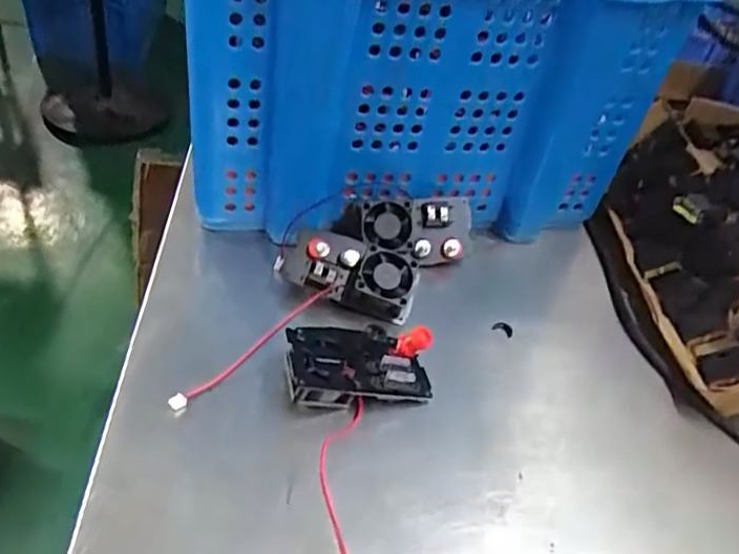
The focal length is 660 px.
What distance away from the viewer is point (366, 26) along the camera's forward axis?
1.330 ft

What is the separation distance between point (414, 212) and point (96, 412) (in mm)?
969

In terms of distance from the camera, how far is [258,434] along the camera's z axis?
0.415m

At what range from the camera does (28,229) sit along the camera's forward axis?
156.0 cm

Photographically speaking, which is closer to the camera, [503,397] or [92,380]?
[503,397]

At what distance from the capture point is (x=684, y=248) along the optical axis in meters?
0.504

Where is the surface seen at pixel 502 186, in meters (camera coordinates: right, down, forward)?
(0.106, -0.073, 0.528)

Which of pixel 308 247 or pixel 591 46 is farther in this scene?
pixel 308 247

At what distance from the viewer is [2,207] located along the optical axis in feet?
5.273

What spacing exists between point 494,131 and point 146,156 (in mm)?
675

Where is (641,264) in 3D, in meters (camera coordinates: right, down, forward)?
(0.214, -0.010, 0.522)

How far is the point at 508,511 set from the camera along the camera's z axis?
38.1 cm

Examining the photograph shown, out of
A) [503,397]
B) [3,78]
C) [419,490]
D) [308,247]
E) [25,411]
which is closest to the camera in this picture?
[419,490]

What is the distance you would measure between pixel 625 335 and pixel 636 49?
0.211 m

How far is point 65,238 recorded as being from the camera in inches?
61.05

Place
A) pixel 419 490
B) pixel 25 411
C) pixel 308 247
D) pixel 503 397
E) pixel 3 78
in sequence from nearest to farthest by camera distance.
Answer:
pixel 419 490, pixel 503 397, pixel 308 247, pixel 25 411, pixel 3 78

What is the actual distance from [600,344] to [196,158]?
340 mm

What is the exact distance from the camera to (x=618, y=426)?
0.434m

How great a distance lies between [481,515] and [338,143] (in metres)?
0.275

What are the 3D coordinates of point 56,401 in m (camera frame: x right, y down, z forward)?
(-0.621, 0.247, 1.284)

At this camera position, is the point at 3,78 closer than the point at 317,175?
No

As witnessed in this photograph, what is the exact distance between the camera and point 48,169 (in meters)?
1.794

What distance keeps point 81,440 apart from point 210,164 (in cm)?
90.7
